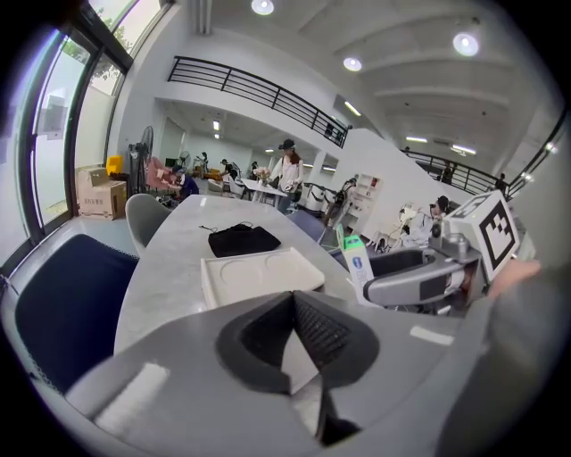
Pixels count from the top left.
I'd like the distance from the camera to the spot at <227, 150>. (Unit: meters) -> It's 4.886 meters away.
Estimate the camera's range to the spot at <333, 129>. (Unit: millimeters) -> The camera is 3866 millimeters from the spot at <333, 129>.
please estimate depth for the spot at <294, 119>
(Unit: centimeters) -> Somewhere near 326.3 centimeters.
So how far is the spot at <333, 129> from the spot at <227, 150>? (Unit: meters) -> I get 4.165 meters.
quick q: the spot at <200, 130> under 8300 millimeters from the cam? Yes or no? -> Yes.
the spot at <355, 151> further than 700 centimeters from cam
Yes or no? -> No.
